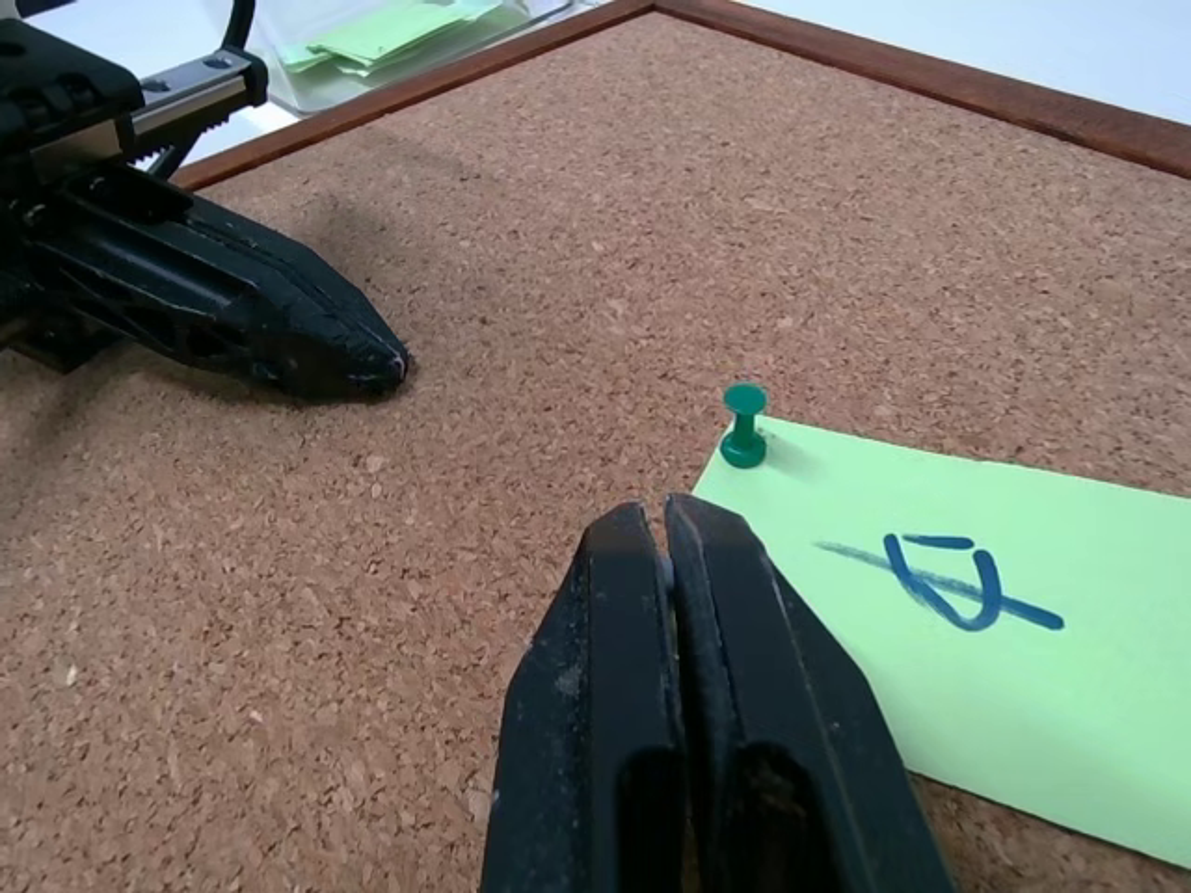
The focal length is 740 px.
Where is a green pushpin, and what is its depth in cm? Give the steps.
Position in the image: (745, 425)
Edges: (742, 468), (745, 384)
Span in pixels = sqrt((745 - 742)**2 + (468 - 384)**2) = 84 px
Physical span ~ 1.4 cm
Distance from the camera = focal length * physical span / span in pixels = 740 * 1.4 / 84 = 12.3 cm
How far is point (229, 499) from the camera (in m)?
0.137
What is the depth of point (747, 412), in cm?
11.4
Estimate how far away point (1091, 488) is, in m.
0.110
